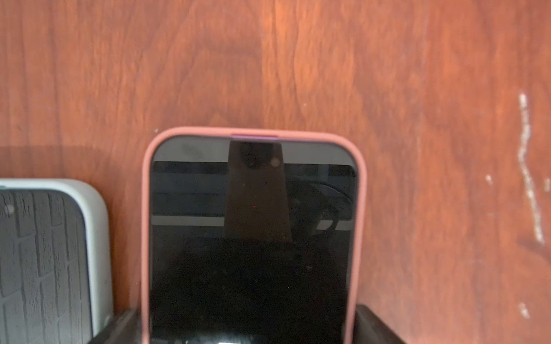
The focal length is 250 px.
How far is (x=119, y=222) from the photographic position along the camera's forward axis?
3.51 inches

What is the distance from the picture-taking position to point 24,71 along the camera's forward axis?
0.080 metres

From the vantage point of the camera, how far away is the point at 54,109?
8.3 centimetres

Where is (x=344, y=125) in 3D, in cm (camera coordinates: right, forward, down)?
(2.4, 9.2, -1.5)

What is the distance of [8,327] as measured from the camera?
0.271 ft

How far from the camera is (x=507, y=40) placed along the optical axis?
9.3cm

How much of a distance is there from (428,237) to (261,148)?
70 mm

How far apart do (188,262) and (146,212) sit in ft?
0.071

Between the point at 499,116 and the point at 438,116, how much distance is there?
21 mm

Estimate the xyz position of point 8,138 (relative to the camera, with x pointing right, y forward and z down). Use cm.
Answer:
(-10.2, 8.2, -1.2)

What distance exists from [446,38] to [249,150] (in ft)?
0.253

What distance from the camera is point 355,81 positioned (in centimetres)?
9.1

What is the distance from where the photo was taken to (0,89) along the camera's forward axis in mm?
80

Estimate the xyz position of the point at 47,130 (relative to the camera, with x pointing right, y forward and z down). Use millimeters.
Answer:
(-86, 83, -15)

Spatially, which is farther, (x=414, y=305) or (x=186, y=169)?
(x=414, y=305)

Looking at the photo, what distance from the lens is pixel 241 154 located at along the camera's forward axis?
0.263 feet

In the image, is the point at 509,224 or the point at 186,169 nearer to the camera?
the point at 186,169

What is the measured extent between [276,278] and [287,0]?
8.9 cm

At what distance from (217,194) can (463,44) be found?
97mm

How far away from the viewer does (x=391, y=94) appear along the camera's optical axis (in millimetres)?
92
